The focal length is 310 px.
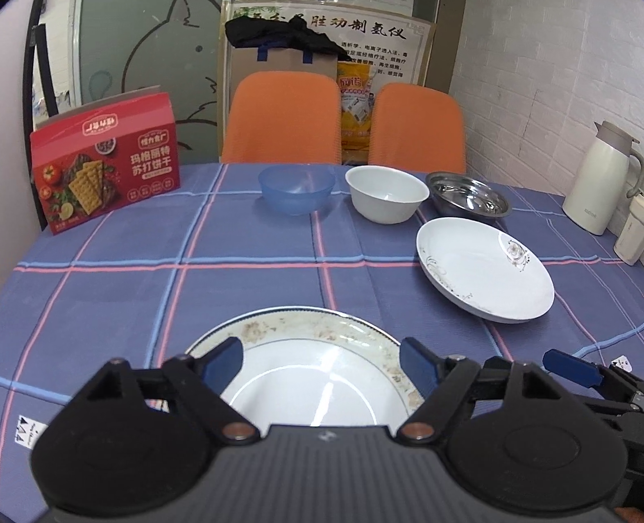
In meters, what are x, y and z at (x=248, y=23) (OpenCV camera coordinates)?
(-0.291, -0.921, 0.886)

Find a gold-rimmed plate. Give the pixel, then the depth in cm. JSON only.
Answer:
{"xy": [303, 376], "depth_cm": 20.2}

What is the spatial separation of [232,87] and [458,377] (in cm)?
124.0

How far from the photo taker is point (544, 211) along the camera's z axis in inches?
20.38

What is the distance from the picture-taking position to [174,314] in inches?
9.59

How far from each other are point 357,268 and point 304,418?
0.173 m

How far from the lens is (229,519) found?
0.034m

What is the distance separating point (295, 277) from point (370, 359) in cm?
12.0

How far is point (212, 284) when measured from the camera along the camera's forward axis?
27.8cm

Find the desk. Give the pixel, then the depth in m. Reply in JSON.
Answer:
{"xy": [115, 290], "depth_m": 0.254}

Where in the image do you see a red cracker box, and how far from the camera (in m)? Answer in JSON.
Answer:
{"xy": [105, 159], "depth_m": 0.322}

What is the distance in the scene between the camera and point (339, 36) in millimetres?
1061

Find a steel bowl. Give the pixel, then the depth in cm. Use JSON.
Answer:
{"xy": [468, 198], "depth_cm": 44.5}

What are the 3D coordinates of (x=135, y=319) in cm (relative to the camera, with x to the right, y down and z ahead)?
(-16.7, 5.1, 23.2)

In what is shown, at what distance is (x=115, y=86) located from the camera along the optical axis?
105.8 centimetres

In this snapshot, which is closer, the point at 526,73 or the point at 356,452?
the point at 356,452

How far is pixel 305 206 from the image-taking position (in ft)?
1.227

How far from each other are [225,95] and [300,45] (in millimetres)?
399

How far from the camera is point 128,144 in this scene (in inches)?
13.23

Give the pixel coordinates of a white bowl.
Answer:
(385, 198)

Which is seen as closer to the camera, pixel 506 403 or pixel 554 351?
pixel 506 403

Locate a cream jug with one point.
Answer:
[603, 179]

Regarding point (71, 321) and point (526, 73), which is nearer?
point (71, 321)
